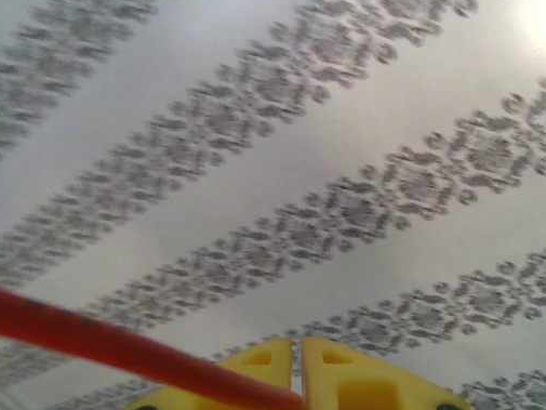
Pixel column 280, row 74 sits 33.9 centimetres from the camera.
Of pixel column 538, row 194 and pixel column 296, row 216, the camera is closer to pixel column 538, row 194.
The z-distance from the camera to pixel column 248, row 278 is 46.4 centimetres.
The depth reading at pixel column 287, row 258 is 43.3 centimetres.
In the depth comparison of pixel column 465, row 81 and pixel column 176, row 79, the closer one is pixel column 465, row 81.
